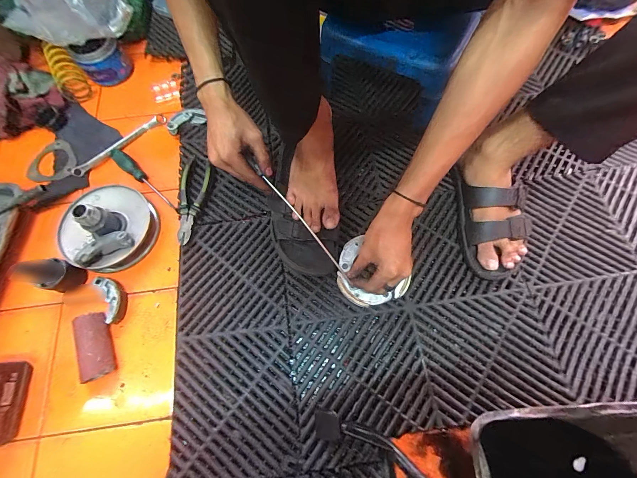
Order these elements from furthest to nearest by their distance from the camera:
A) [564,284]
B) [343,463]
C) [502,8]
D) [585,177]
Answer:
[585,177] → [564,284] → [343,463] → [502,8]

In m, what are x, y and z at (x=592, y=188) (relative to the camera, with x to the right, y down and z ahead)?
(0.524, -0.097, 0.543)

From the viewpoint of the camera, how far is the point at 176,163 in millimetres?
668

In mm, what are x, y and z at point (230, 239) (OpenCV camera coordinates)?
(-164, 2, 529)

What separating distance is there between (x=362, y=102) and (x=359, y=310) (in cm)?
44.7

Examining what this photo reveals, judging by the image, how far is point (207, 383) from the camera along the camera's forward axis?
44.4 centimetres

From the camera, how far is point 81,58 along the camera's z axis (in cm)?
57.6

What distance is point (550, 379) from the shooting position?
17.04 inches

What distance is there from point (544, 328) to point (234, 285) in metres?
0.518

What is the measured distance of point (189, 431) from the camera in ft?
1.379

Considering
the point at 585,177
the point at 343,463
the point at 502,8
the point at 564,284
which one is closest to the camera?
the point at 502,8

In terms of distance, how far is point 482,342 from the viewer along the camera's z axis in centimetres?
45.6

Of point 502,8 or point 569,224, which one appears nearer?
point 502,8

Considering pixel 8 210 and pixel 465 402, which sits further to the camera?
pixel 8 210

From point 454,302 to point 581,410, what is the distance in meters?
0.197

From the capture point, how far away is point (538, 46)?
0.274 meters

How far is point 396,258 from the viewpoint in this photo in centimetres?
38.5

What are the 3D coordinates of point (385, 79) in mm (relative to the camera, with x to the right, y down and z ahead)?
(153, -361, 644)

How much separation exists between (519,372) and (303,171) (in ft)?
1.543

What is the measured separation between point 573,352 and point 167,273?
68.1 cm

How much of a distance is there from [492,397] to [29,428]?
0.693 meters

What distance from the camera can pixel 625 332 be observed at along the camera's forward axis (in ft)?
1.495

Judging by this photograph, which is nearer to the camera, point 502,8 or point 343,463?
point 502,8
